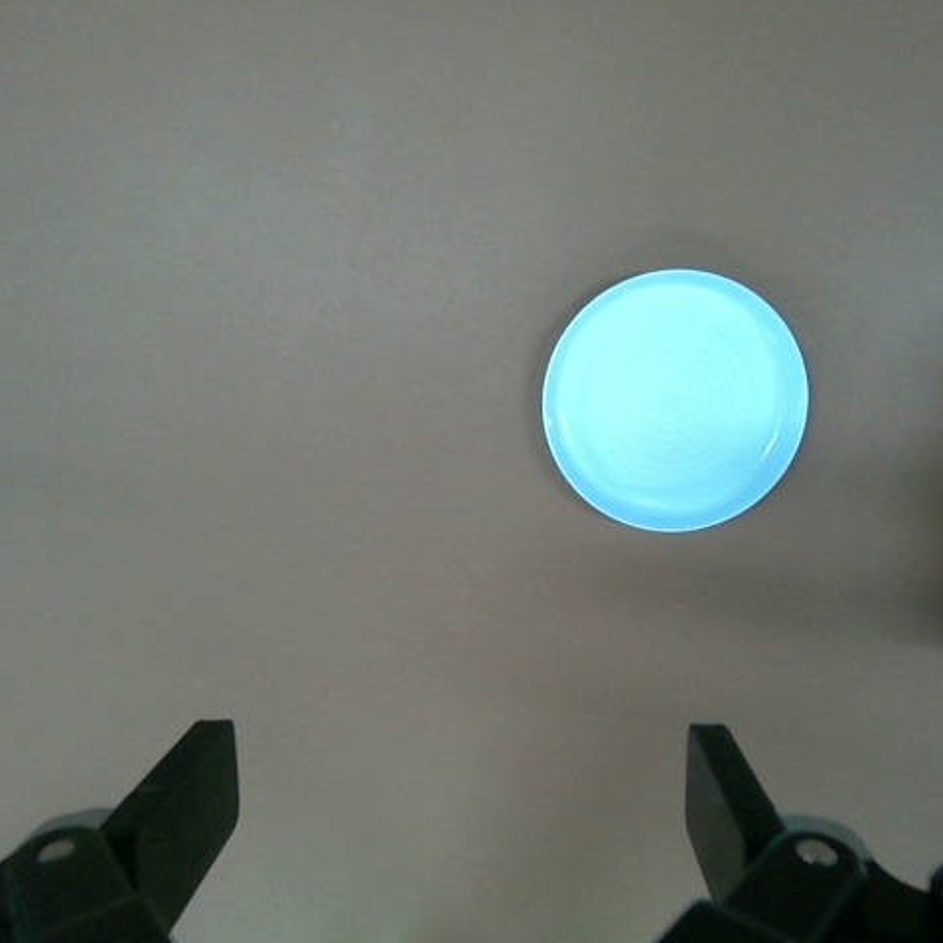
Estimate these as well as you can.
the light blue plate breadth (mm):
186
the light blue plate depth value (mm):
552
